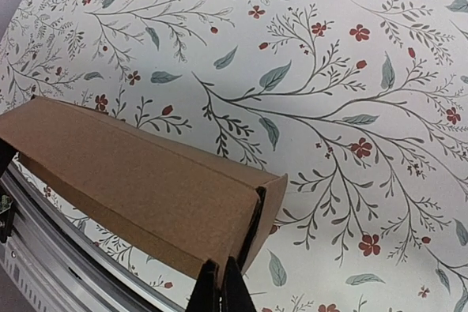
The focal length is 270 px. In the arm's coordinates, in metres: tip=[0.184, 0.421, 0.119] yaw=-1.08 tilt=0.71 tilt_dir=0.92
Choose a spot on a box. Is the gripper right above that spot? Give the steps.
Box: pixel (182, 203)
Going straight down, the gripper lands at: (219, 267)
Offset right in the image ~ -0.014 m
Offset up in the image ~ 0.025 m
Image right, in the arm's axes = (cos(yaw), sin(yaw)) = (cos(-1.08), sin(-1.08)) = (0.471, -0.882)
Image up, in the arm's axes = (-sin(yaw), cos(yaw)) = (0.882, 0.471)
Move = offset right * image right + offset up * image up = -0.014 * (0.471, -0.882) + 0.025 * (0.882, 0.471) = (0.015, 0.024) m
New position = tip + move = (0.184, 0.421) + (0.015, 0.024) = (0.199, 0.445) m
Length of the move = sqrt(0.015**2 + 0.024**2) = 0.028 m
Lined up (within 0.02 m)? 0.028 >= 0.02, so no
